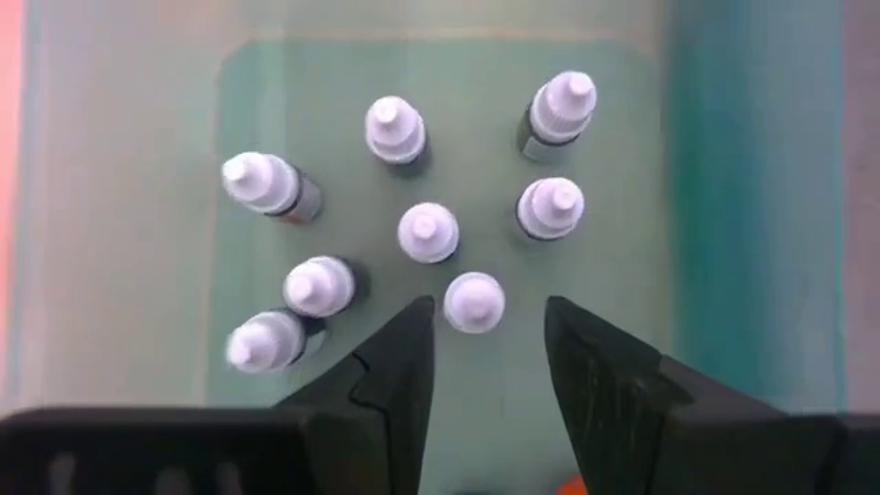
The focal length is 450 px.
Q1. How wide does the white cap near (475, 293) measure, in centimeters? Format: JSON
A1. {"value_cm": 1.6}

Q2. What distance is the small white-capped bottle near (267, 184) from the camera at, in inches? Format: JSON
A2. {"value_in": 4.9}

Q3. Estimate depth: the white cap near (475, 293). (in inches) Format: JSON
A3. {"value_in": 4.8}

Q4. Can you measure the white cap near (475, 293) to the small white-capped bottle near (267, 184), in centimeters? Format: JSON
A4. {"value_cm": 6.5}

